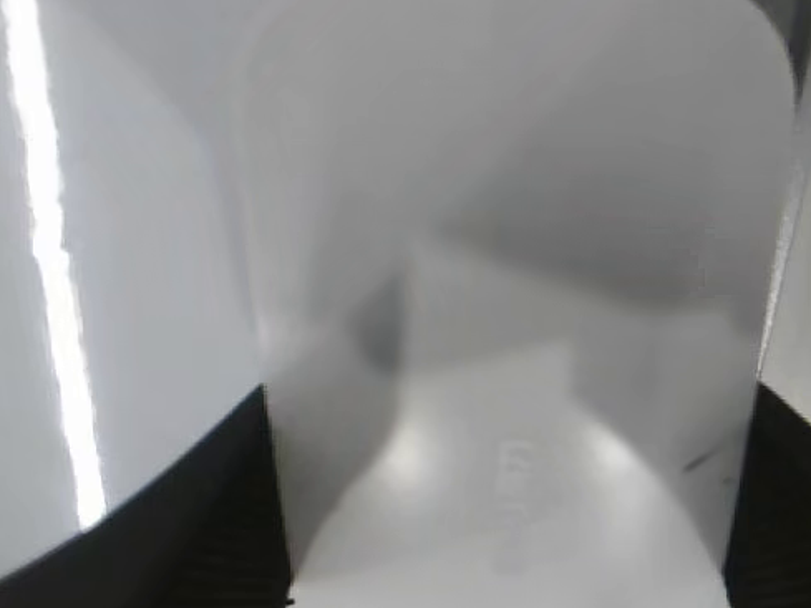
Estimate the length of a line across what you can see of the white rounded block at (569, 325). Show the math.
Physical size ≈ 6.0 cm
Edges: (259, 325), (762, 325)
Apparent size = 762 − 259 = 503 px
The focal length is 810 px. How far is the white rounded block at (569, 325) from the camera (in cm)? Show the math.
Depth = focal length × physical size ÷ apparent size = 810 × 6.0 ÷ 503 = 9.7 cm
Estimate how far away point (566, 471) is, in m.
0.104
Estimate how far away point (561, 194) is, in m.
0.091
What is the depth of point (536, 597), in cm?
11.5
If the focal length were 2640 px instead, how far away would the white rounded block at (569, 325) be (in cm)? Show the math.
Depth = focal length × physical size ÷ apparent size = 2640 × 6.0 ÷ 503 = 31.5 cm
